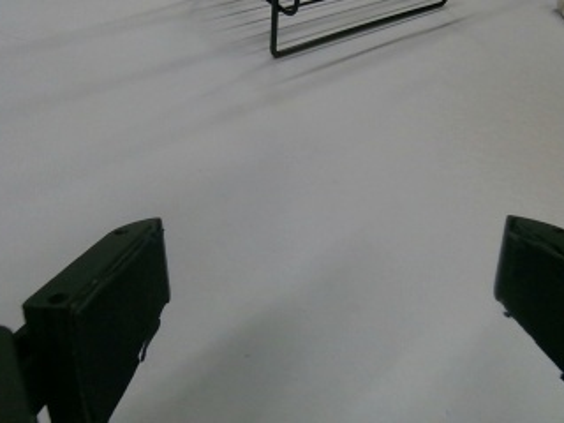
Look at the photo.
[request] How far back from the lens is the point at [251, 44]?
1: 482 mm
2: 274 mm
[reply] 2
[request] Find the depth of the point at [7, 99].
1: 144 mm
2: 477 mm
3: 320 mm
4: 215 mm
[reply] 4
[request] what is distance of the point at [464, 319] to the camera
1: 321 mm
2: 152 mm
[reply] 2
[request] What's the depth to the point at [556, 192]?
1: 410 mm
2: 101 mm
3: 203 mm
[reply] 3
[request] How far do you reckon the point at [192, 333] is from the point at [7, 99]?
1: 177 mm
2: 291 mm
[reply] 1
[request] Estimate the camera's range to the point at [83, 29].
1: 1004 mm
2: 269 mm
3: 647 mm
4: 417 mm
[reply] 2
